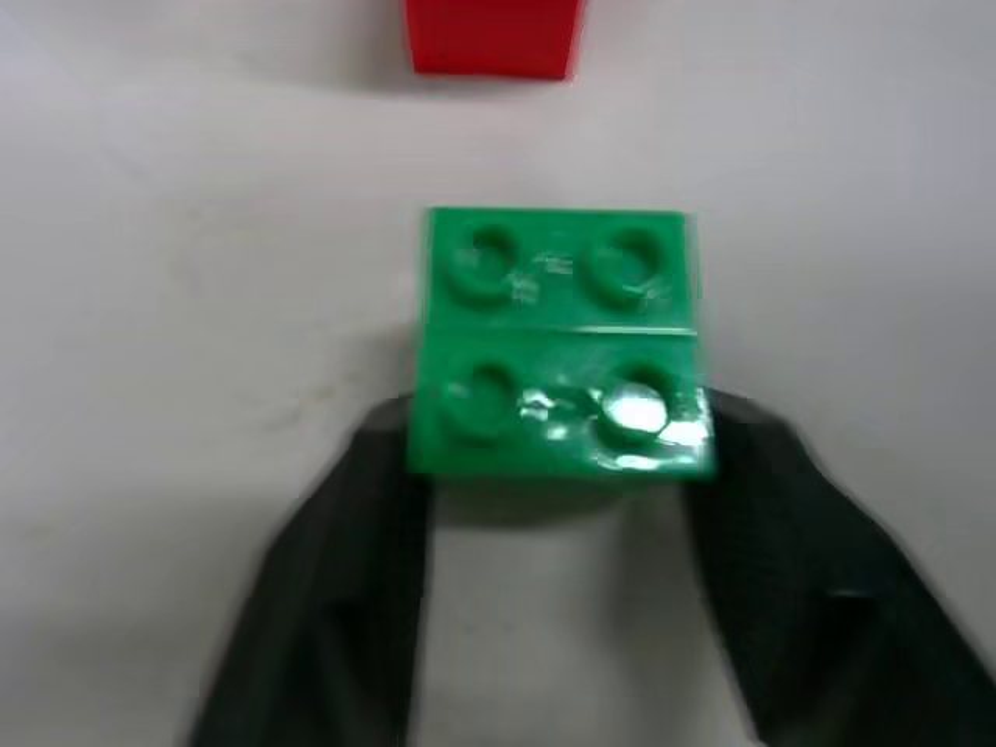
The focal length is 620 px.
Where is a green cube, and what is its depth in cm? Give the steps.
Pixel: (559, 344)
Endpoints: (420, 343), (696, 343)
Span in the image = 696 - 420 = 276 px
Actual span ≈ 3.5 cm
Distance = focal length * actual span / span in the image = 620 * 3.5 / 276 = 7.9 cm
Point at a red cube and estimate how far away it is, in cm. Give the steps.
Pixel: (494, 35)
Endpoints: (408, 41), (579, 41)
Span in the image = 579 - 408 = 171 px
Actual span ≈ 2.9 cm
Distance = focal length * actual span / span in the image = 620 * 2.9 / 171 = 10.5 cm
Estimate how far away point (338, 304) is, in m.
0.105
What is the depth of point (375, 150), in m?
0.110
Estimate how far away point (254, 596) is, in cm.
6.5
